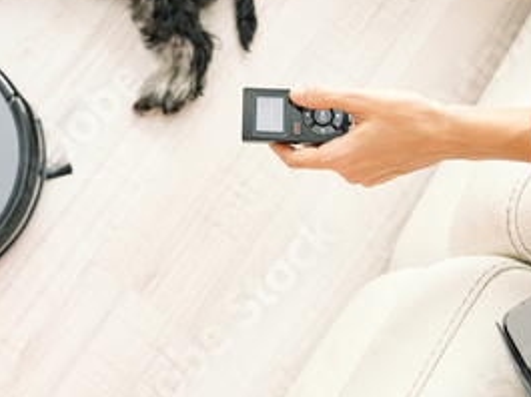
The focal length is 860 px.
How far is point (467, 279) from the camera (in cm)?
88.2
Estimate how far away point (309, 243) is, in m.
1.198
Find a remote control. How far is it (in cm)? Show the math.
Location: (289, 119)
Edge pixels: (245, 111), (347, 131)
Apparent size = √((347 - 245)² + (131 - 111)²) = 104 px
True size ≈ 11.1 cm
Depth = focal length · true size / apparent size = 860 · 11.1 / 104 = 91.8 cm
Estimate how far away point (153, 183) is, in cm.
120.8
